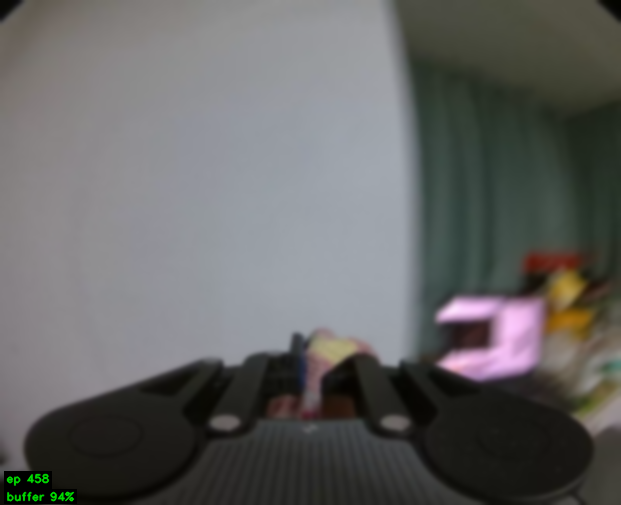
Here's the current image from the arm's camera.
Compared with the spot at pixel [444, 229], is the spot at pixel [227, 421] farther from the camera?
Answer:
no
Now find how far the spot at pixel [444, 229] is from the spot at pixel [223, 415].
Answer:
Approximately 1.271 m.
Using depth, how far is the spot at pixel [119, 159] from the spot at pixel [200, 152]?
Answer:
It's about 0.145 m.
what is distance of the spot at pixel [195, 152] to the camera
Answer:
0.386 m or so.
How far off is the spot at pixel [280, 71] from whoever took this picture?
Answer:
0.389 m or so.
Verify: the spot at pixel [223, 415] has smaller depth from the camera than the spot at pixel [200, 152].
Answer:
yes
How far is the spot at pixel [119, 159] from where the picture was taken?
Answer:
It's about 0.371 m away.
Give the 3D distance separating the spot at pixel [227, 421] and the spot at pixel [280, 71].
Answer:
Close to 0.485 m.
